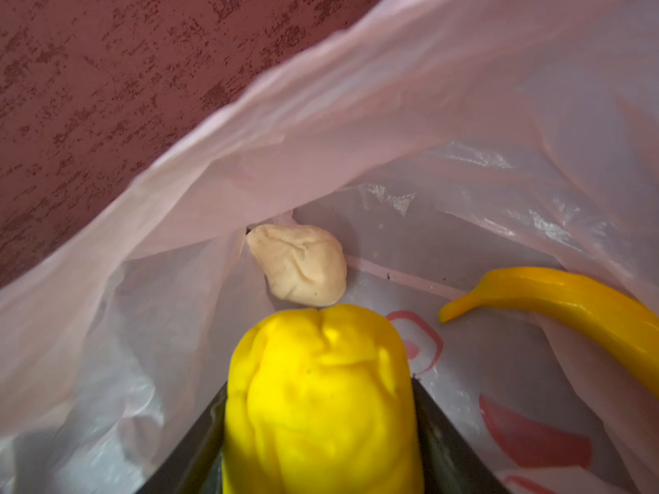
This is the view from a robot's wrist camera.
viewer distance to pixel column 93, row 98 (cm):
30.0
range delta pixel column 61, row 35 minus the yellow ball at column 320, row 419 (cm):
18.4
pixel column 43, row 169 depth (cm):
31.0
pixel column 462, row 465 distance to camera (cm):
6.5
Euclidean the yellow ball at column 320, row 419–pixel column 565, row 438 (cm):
20.4
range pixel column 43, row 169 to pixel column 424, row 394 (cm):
44.8
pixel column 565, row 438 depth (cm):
18.6
